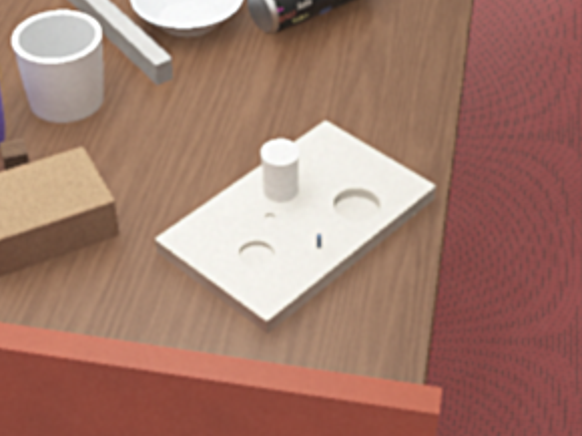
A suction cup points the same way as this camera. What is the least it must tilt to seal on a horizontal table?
46°.

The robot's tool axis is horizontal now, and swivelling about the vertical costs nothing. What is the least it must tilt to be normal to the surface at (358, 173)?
90°.

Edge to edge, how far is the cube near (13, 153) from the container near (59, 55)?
5 centimetres.

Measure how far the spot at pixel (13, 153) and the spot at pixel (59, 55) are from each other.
14 centimetres.

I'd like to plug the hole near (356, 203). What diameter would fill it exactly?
4 centimetres.

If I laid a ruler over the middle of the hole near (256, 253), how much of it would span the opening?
3 centimetres.

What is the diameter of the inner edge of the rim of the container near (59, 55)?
7 centimetres.

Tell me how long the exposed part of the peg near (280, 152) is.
4 centimetres.

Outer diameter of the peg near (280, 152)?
3 centimetres.

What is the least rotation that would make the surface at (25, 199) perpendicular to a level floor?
90°.

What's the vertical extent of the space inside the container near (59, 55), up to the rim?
7 centimetres.

